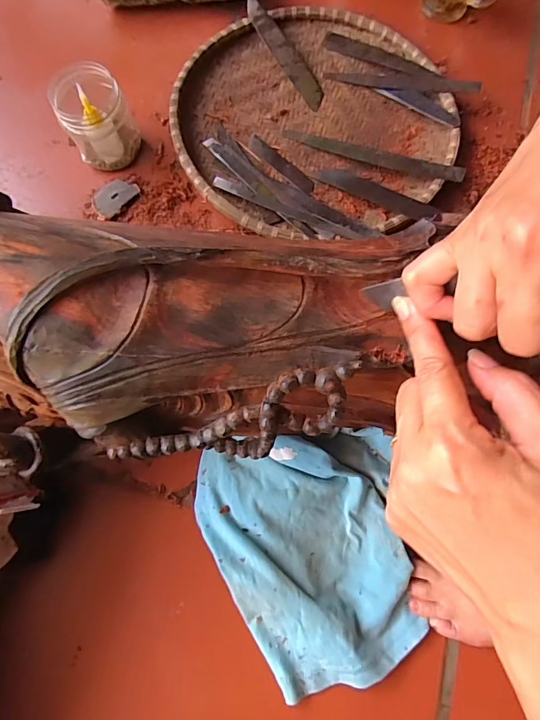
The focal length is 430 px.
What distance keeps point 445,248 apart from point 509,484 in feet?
0.34

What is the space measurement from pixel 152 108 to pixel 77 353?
1.522 ft

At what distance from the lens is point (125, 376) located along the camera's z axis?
0.716ft

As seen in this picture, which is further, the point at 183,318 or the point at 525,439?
the point at 183,318

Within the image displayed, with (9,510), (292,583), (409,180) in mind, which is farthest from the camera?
(409,180)

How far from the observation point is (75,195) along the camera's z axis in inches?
19.99

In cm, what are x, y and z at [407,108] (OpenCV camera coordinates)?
(17.4, -31.8, 53.9)

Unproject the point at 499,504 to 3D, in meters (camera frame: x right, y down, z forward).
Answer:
(0.088, 0.055, 0.163)

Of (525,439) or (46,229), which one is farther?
(46,229)

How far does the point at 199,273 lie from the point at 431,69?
1.686 ft

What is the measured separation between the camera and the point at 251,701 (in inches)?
15.85

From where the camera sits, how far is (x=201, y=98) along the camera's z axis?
1.761ft

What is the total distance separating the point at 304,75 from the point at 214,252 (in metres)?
0.46

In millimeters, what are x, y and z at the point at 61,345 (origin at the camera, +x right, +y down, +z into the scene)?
(-103, -7, 210)

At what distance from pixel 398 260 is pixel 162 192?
37.8cm

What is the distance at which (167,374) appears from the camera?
0.729ft

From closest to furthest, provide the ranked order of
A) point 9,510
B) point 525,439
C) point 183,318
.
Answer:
point 525,439 < point 183,318 < point 9,510

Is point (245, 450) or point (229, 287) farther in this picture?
point (245, 450)

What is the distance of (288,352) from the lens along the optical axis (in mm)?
227

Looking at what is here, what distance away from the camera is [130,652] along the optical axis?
399 mm

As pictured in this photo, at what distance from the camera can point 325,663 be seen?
371mm

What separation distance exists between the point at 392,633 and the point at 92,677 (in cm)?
27.4

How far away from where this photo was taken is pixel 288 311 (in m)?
0.23
